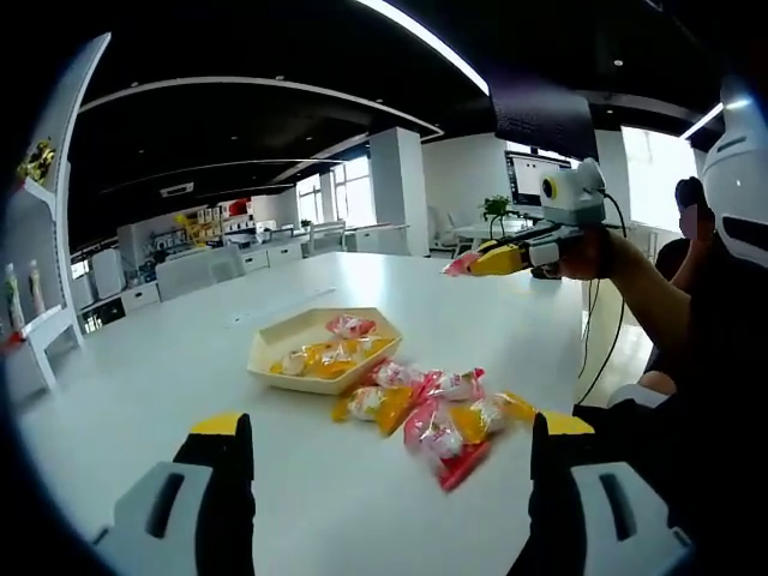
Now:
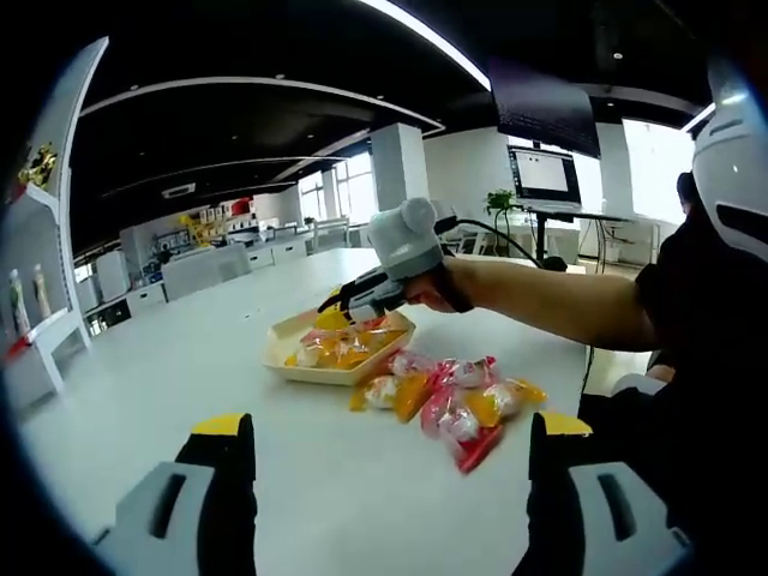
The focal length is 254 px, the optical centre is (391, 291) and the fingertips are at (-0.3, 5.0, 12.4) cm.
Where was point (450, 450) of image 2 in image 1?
[432, 467]
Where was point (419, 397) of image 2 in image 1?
[402, 410]
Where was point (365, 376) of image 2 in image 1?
[349, 386]
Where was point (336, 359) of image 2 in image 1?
[320, 367]
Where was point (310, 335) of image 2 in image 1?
[296, 341]
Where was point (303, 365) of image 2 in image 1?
[287, 372]
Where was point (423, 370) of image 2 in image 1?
[408, 381]
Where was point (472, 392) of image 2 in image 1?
[458, 406]
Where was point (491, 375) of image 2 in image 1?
[479, 388]
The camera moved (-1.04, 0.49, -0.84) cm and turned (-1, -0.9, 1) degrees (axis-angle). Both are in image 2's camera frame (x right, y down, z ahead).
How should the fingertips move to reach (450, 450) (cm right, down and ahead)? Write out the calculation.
Match in image 1: (432, 467)
Lens distortion: too large to triangulate
Depth by eye ~ 16.5 cm
Right of the camera ~ 4.6 cm
Down from the camera ~ 12.4 cm
Offset = (right, down, depth) - fingertips = (4.6, 12.4, 16.5) - (-0.3, 5.0, 12.4) = (4.9, 7.4, 4.1) cm
Between the fingers? no
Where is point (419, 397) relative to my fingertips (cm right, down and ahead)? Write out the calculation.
Match in image 1: (402, 410)
Lens distortion: too large to triangulate
Depth by eye ~ 22.8 cm
Right of the camera ~ 2.7 cm
Down from the camera ~ 10.2 cm
Offset = (right, down, depth) - fingertips = (2.7, 10.2, 22.8) - (-0.3, 5.0, 12.4) = (3.0, 5.2, 10.4) cm
Between the fingers? no
